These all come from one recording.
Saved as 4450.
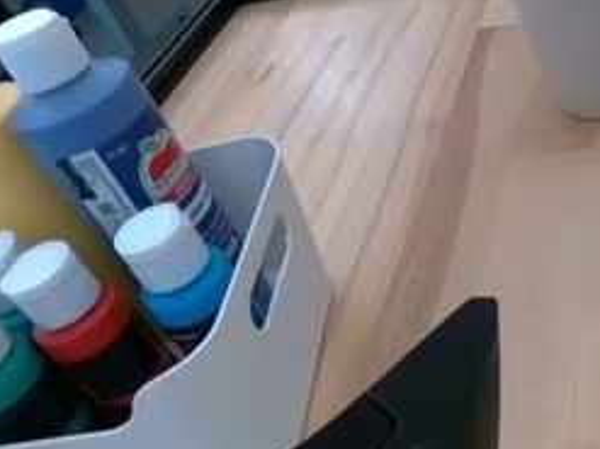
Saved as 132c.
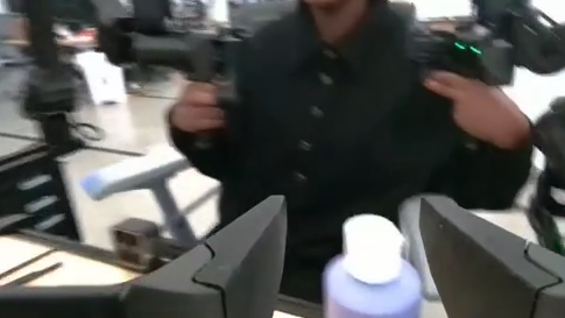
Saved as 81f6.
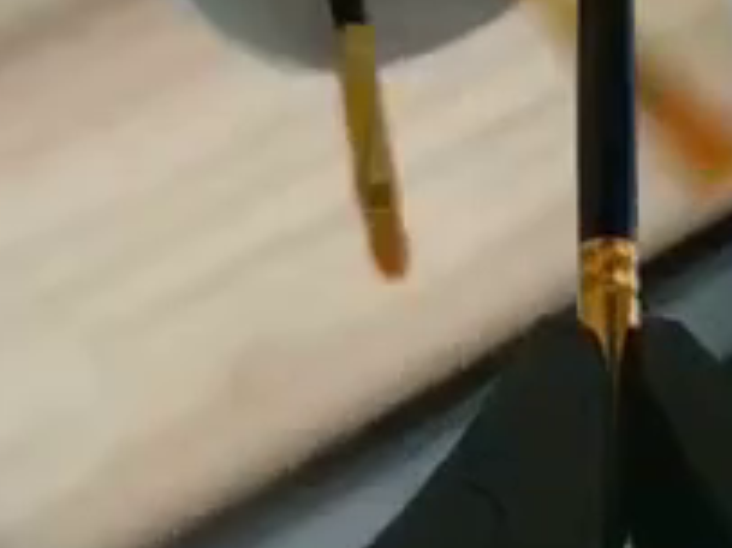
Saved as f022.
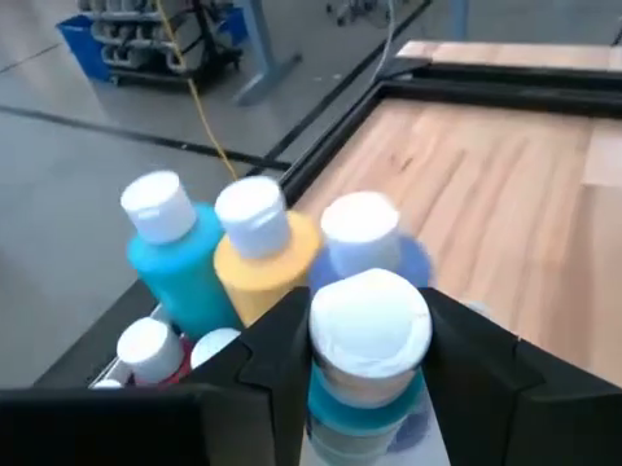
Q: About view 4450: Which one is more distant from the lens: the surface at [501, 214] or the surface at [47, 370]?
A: the surface at [501, 214]
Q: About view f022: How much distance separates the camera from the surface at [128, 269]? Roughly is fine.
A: 1.68 m
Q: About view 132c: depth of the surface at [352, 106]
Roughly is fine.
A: 0.58 m
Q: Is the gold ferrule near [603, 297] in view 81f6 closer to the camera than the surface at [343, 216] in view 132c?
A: yes
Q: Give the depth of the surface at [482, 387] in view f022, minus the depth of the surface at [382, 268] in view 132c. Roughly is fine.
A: -0.11 m
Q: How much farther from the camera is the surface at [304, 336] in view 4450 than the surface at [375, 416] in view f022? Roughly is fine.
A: 0.25 m
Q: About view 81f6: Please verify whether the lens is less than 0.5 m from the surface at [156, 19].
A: yes
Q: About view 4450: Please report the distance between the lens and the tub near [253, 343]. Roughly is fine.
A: 0.30 m
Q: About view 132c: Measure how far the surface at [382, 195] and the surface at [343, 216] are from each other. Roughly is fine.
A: 0.08 m
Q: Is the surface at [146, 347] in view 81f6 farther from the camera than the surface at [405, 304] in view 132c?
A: yes
